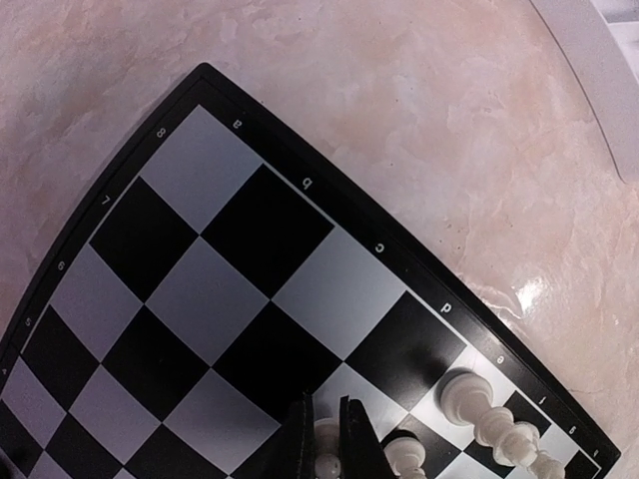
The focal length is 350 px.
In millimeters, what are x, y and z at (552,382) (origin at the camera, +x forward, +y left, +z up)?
(116, -96, -59)

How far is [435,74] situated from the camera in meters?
0.14

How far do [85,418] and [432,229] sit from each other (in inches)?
6.24

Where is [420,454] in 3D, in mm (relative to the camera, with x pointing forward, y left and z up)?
(106, -35, -76)

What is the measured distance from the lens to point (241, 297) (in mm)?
111

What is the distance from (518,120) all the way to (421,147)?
0.05m

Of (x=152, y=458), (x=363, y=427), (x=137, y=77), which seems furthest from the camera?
(x=137, y=77)

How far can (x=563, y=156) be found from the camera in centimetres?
13.7

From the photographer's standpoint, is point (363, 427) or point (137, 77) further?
point (137, 77)

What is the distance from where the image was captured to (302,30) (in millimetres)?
133

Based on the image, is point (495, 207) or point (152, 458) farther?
point (495, 207)

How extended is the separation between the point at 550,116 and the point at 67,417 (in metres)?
0.25

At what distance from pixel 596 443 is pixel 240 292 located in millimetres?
184

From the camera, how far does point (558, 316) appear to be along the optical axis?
134mm

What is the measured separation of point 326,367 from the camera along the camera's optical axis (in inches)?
4.40

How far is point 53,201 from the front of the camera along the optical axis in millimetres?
125

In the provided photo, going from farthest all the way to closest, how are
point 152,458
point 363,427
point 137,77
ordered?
point 137,77
point 152,458
point 363,427

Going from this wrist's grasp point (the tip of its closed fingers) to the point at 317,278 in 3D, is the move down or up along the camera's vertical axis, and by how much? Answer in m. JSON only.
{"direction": "up", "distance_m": 0.038}

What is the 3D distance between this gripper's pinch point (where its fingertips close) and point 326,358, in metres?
0.02

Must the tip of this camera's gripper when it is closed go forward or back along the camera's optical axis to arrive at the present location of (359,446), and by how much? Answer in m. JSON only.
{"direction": "back", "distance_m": 0.026}

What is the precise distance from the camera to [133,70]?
0.422 ft

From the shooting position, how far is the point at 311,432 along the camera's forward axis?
0.266 feet

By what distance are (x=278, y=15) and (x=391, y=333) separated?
138mm

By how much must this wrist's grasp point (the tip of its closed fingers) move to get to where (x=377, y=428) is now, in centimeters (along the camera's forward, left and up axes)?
(1.7, -1.9, -1.6)

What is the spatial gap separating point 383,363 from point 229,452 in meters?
0.07

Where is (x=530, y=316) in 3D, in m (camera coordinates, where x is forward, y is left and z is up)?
(0.133, -0.092, -0.033)

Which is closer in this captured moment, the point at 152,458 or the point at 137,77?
the point at 152,458
